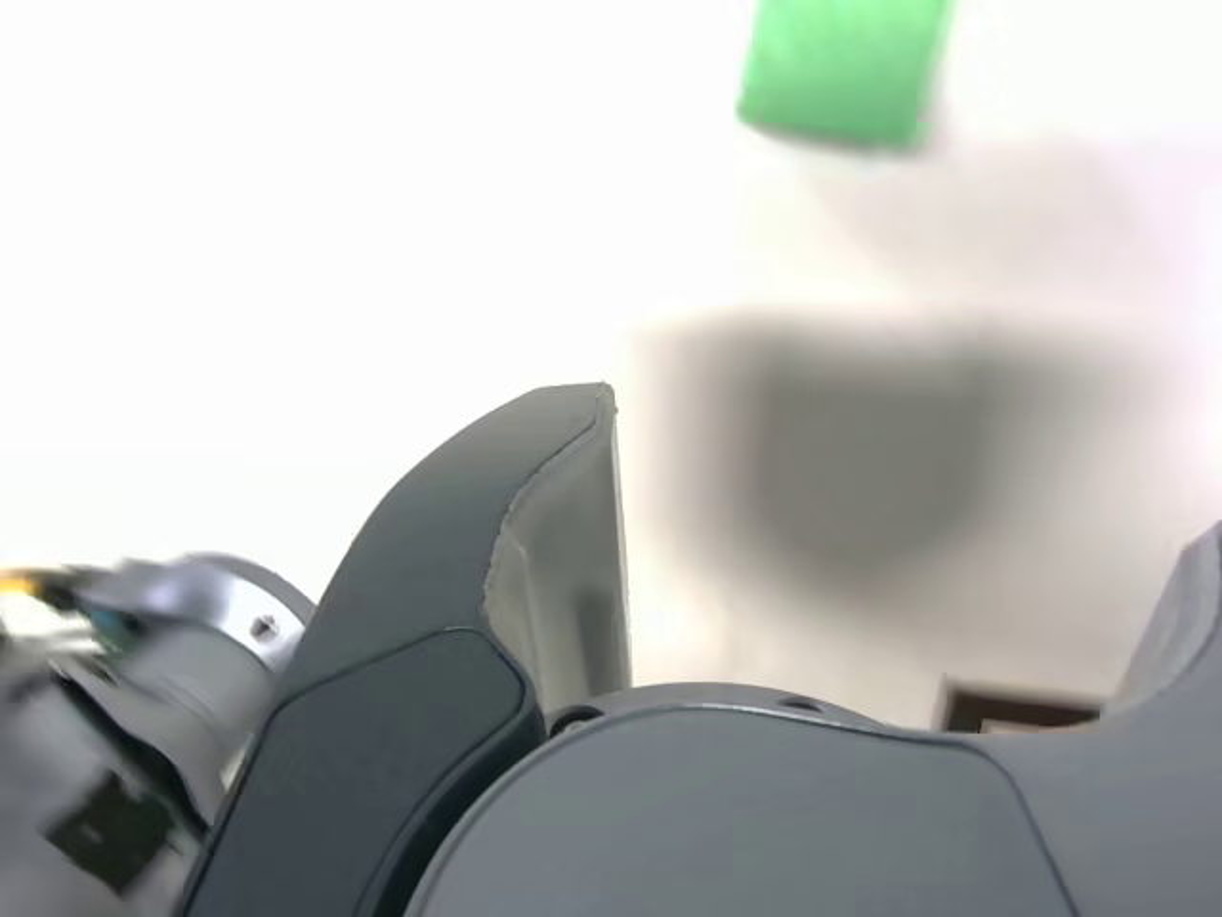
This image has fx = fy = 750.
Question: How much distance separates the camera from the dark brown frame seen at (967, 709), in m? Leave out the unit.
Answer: 0.277

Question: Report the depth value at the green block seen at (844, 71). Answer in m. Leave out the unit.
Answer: 0.192

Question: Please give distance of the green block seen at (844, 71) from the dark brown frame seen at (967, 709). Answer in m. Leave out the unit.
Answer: 0.224

